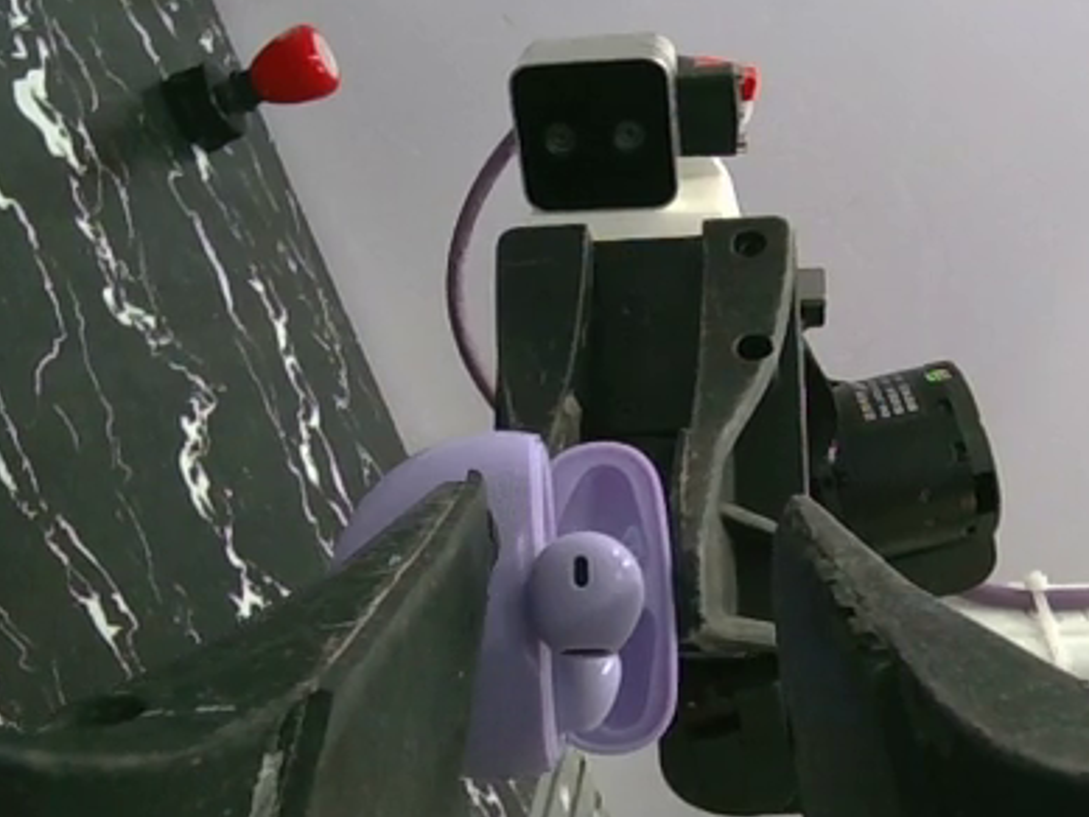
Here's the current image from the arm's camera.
**how wide the lilac earbud at x=583, y=594 is?**
I'd estimate 1.6 centimetres.

**The lilac earbud at x=583, y=594 is how far from the camera?**
It's 14.5 centimetres away.

